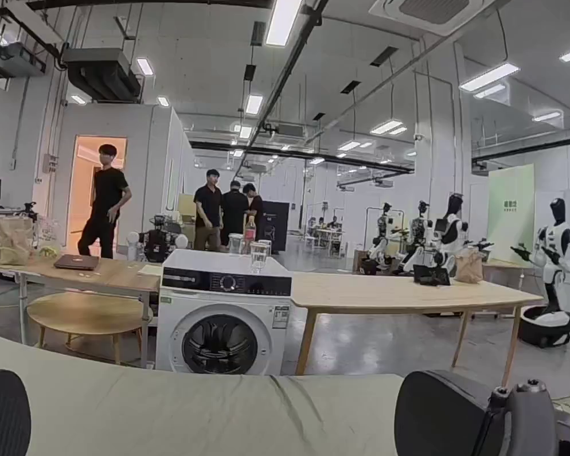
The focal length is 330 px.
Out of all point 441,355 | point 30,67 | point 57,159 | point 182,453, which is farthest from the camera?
point 57,159

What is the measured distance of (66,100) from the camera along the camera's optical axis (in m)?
5.232

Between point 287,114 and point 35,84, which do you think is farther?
point 287,114

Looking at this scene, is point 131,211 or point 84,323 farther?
point 131,211

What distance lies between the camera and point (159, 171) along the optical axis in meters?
5.927

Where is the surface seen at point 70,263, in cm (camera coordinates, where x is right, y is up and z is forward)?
(-110.9, -20.1, 144.5)

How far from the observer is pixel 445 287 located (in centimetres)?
202.1

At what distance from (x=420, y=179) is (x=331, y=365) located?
5077 millimetres

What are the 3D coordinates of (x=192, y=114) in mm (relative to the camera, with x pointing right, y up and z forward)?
(-2467, 3162, 8396)

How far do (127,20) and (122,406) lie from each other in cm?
734.4

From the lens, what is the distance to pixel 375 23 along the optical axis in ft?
18.966

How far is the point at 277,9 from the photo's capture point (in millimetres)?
3168

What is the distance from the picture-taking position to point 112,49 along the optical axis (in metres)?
4.144

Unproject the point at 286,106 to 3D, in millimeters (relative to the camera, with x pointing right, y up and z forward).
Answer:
(133, 3488, 9089)

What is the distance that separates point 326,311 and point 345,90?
926.7 centimetres

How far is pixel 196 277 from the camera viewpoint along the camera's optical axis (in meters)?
1.345

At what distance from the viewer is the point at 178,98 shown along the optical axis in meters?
8.236

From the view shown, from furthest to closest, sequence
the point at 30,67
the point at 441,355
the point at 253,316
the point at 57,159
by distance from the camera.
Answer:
1. the point at 57,159
2. the point at 30,67
3. the point at 441,355
4. the point at 253,316

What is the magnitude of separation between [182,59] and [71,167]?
418.6 cm

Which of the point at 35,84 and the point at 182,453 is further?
the point at 35,84

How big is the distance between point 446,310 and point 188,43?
7.729 meters

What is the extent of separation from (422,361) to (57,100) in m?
7.073

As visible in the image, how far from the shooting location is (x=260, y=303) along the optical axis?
4.615ft
